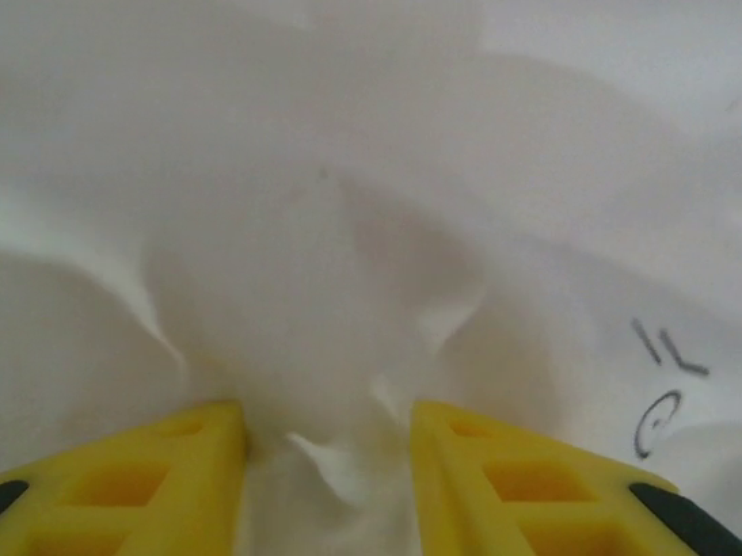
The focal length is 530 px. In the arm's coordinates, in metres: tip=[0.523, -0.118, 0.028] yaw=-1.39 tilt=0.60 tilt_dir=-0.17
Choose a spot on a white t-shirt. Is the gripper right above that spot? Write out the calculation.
White t-shirt: pixel (326, 176)
Going straight down, the gripper lands at: (326, 431)
Gap right in the image ≈ 0.000 m
Gap up in the image ≈ 0.046 m
Image right, in the arm's axes = (cos(yaw), sin(yaw)) = (cos(-1.39), sin(-1.39)) = (0.180, -0.984)
Image up, in the arm's axes = (-sin(yaw), cos(yaw)) = (0.984, 0.180)
Move = gap right × image right + gap up × image up = 0.000 × (0.180, -0.984) + 0.046 × (0.984, 0.180) = (0.045, 0.008) m
Goal = tip + move = (0.523, -0.118) + (0.045, 0.008) = (0.568, -0.110) m
Distance to move = √(0.045² + 0.008²) = 0.046 m
Lined up (within 0.02 m)? 0.046 ≥ 0.02, so no
